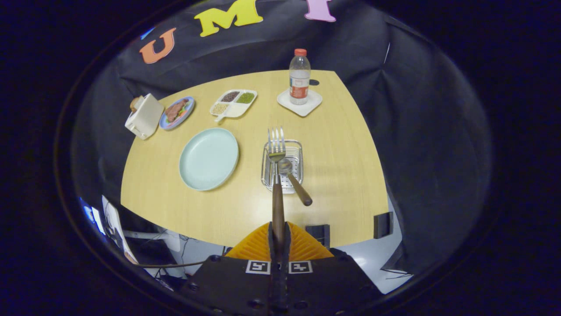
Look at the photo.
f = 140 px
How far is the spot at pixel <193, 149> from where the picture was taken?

38.9 centimeters

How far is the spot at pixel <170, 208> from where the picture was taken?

31.1 centimeters

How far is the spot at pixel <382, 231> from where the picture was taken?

24.5 centimeters

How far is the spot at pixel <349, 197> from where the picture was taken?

31.2 centimeters

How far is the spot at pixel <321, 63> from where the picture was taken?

60.8 centimeters

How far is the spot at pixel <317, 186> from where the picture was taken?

33.2 centimeters

